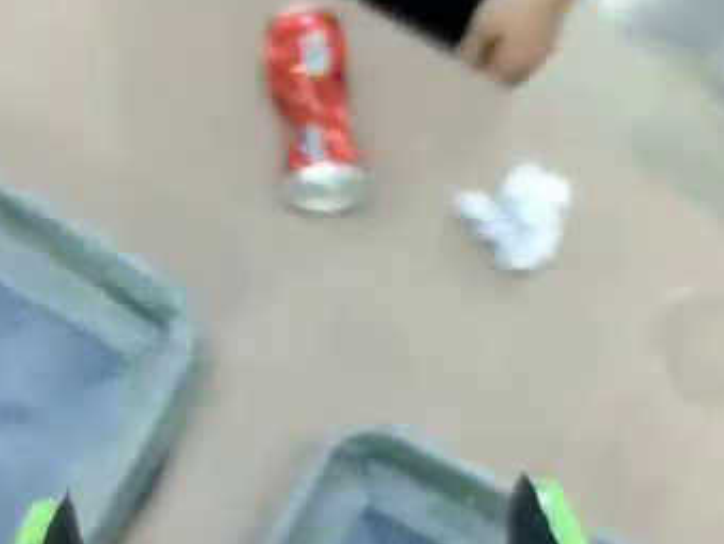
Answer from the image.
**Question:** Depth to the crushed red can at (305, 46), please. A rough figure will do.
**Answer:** Close to 48 centimeters.

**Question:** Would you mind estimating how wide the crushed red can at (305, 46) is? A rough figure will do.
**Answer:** The crushed red can at (305, 46): about 4 centimeters.

